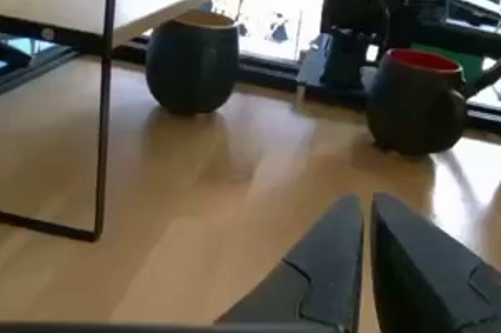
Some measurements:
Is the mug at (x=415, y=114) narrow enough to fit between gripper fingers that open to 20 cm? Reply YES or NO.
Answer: YES.
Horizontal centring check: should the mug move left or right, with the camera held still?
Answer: Left.
